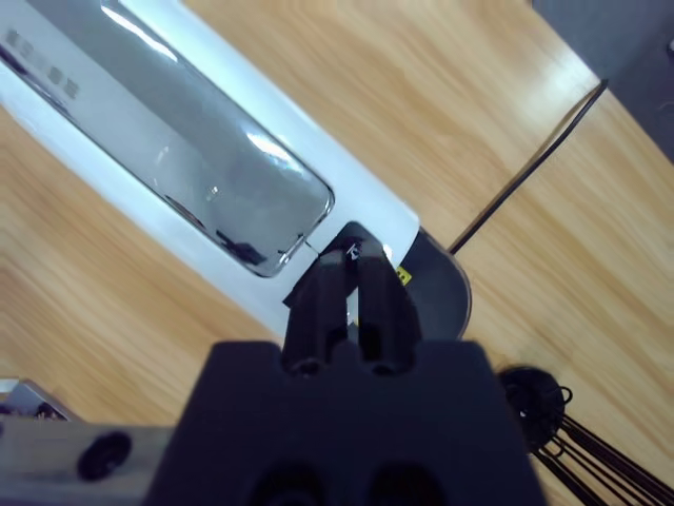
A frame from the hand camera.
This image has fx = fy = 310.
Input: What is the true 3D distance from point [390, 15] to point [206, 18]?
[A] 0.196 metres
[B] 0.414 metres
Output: A
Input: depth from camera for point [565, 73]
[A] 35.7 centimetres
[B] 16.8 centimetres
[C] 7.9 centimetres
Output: A
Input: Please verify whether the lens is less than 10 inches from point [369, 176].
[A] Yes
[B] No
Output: A
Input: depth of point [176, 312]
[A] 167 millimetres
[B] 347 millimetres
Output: B
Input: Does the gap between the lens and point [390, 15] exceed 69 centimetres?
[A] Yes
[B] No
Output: B
